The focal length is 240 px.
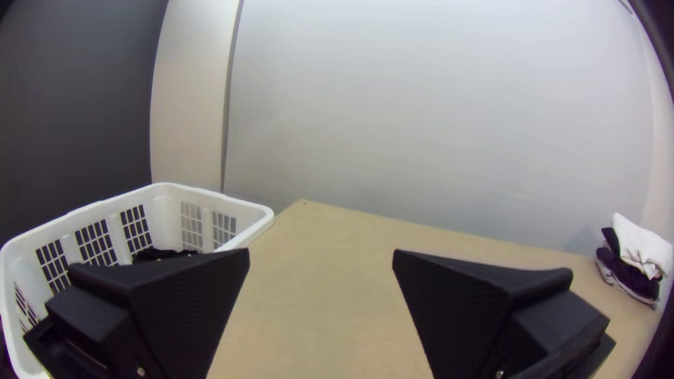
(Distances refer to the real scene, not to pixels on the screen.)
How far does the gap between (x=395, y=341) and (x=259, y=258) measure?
0.641ft

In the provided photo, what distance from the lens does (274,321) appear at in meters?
0.21

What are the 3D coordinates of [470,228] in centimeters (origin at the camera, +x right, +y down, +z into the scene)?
(44.3, 10.1, 61.4)

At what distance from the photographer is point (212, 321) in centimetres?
7.0

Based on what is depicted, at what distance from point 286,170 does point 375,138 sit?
298 millimetres

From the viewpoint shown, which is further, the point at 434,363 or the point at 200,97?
the point at 200,97

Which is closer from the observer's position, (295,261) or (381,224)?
(295,261)

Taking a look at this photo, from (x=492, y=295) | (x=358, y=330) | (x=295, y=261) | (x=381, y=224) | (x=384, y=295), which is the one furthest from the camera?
(x=381, y=224)

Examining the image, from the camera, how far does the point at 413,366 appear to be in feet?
0.54

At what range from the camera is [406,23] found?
513 mm

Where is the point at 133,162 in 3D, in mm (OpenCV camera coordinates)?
(-936, -160, 947)

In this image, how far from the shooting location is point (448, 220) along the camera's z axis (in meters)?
0.63

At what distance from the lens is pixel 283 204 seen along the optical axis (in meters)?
0.80

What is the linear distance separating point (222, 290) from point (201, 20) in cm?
107.5

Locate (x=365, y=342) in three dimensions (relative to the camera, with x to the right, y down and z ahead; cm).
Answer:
(4.3, 13.9, 19.4)

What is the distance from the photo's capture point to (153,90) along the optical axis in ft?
2.97

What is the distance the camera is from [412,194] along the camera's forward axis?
0.65m

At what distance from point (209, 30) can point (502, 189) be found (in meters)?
1.15

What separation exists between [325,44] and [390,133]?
0.32 meters

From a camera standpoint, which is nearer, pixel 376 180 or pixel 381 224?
pixel 381 224

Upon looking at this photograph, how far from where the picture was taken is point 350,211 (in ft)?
1.58

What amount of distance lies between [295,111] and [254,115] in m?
0.15

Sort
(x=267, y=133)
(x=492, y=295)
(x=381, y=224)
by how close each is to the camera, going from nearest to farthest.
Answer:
(x=492, y=295) → (x=381, y=224) → (x=267, y=133)
